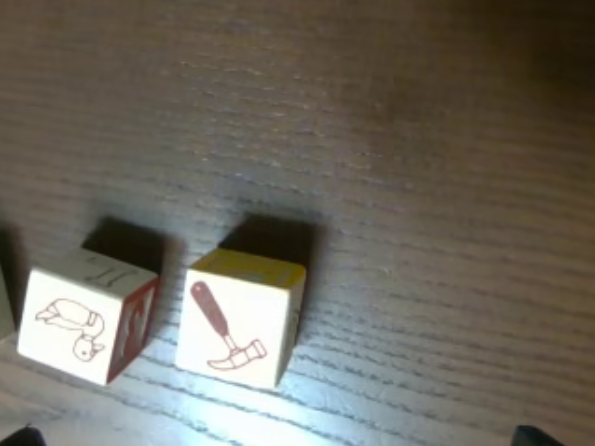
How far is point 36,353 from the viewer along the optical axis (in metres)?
0.177

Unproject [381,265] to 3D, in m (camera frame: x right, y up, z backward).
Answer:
(0.026, -0.013, -0.187)

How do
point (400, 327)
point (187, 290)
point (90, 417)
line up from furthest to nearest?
point (90, 417)
point (400, 327)
point (187, 290)

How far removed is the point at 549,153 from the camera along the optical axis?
0.174m

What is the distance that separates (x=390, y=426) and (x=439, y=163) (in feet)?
0.280

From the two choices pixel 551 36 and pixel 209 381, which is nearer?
pixel 551 36

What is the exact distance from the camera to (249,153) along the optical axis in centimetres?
18.8

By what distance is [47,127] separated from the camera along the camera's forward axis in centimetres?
19.7

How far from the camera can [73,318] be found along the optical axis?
0.571ft

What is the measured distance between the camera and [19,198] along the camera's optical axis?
0.665 feet

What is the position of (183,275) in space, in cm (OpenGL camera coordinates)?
(-3.8, -1.7, -19.8)

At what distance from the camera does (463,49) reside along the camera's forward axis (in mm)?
174

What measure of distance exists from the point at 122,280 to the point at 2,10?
0.314ft

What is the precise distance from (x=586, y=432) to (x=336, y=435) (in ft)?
0.252

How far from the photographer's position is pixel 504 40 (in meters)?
0.172

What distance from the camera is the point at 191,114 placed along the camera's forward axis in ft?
0.620

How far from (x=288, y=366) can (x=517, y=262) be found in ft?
0.247

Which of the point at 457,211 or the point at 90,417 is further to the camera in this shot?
the point at 90,417

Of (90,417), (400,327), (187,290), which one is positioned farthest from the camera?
(90,417)

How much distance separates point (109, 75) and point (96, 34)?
0.013m

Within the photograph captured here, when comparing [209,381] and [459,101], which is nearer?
[459,101]

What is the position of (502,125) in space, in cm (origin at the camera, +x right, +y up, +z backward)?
(5.8, 2.7, -17.5)

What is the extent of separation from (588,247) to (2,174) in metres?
0.187
